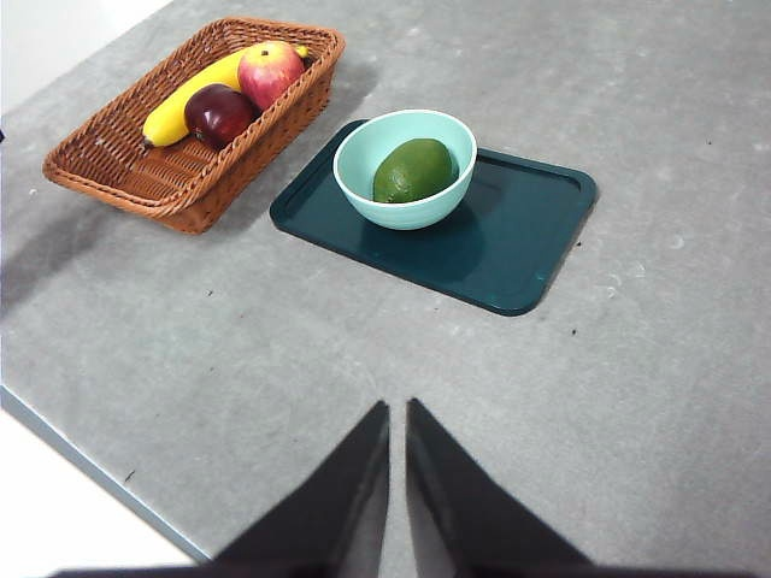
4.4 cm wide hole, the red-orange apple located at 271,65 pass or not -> no
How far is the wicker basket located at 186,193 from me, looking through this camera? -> 46.5 cm or so.
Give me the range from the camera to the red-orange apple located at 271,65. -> Roughly 54.6 cm from the viewpoint.
